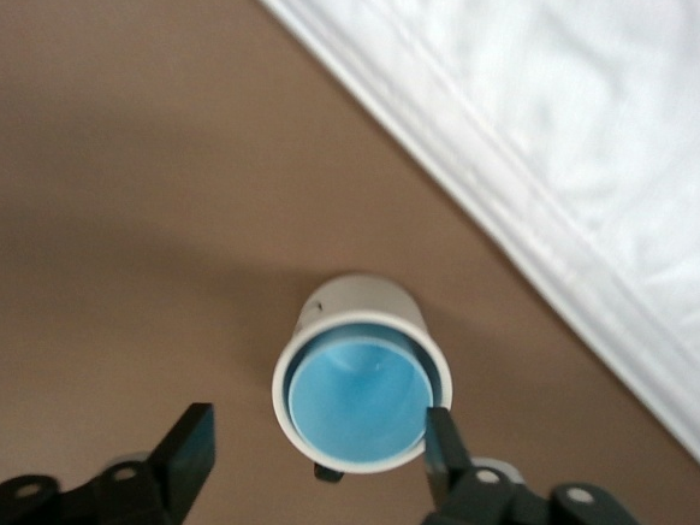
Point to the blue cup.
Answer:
(357, 403)

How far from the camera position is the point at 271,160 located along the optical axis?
28.9 cm

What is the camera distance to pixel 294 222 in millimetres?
298

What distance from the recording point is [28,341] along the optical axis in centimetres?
31.8

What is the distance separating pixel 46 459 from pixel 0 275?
5.52 inches

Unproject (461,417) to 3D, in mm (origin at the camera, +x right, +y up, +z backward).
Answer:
(79, -110, -331)

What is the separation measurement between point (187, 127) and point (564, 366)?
0.30 metres

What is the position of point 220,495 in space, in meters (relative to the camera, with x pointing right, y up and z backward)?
(-0.097, -0.175, -0.348)

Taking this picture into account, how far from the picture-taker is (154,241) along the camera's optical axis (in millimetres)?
302

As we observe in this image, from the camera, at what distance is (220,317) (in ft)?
1.03

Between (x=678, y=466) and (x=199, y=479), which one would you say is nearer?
(x=199, y=479)

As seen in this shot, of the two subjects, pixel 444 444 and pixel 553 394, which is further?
pixel 553 394

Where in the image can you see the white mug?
(363, 307)

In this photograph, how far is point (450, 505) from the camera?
96 millimetres

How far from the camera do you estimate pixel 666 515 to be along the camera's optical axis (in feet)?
1.16

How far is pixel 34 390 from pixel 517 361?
34.0 cm

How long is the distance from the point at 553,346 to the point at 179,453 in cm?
26.6

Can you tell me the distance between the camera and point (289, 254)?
0.994ft
